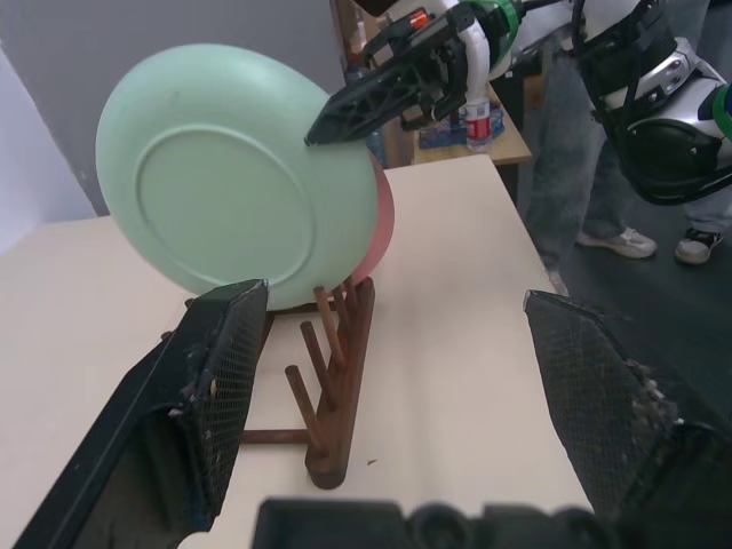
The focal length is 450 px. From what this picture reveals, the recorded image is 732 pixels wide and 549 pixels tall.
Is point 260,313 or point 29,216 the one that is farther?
point 29,216

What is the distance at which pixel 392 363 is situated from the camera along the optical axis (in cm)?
35.0

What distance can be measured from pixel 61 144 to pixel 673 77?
2.874ft

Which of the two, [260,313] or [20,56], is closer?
[260,313]

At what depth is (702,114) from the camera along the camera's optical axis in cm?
29.1

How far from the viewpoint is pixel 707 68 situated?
12.05 inches

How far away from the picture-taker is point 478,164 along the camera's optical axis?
62.5 cm

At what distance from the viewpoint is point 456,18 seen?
228mm

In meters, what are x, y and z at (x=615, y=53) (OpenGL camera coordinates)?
(0.166, 0.148, -0.296)

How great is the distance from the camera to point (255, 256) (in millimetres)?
288

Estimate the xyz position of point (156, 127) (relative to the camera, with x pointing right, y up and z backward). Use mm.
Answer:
(-112, 79, -238)

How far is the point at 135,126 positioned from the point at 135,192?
0.136 ft

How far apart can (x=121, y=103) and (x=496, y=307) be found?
302mm

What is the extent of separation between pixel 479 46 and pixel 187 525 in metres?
0.25

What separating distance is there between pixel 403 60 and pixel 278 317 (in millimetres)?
263

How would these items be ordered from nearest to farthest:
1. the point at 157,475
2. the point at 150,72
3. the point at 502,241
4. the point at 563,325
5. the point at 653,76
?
the point at 157,475
the point at 563,325
the point at 150,72
the point at 653,76
the point at 502,241

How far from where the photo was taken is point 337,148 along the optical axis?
0.25m

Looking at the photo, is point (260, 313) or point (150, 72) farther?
point (150, 72)

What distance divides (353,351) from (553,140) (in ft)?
3.11

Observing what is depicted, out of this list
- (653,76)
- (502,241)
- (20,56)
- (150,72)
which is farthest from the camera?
(20,56)

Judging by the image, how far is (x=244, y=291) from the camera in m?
0.09

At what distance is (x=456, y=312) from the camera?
0.38m

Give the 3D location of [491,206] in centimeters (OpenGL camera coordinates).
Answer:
(14.4, 8.0, -51.9)
